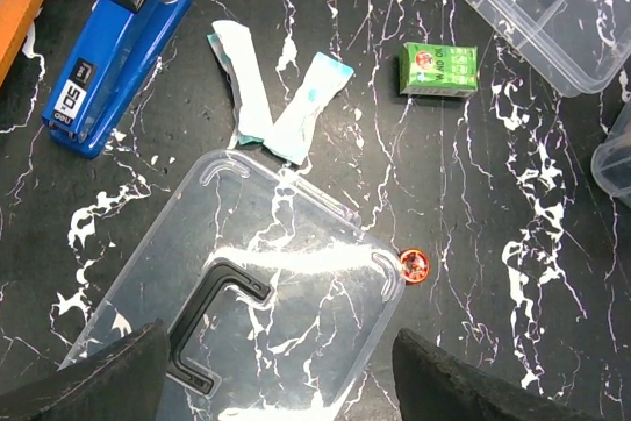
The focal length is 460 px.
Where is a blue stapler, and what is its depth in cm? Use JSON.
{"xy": [127, 31], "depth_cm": 27.2}
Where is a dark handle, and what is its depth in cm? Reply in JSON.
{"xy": [226, 273], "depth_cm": 29.3}
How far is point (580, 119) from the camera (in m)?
0.382
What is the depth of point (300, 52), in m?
0.339
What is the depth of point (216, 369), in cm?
30.8
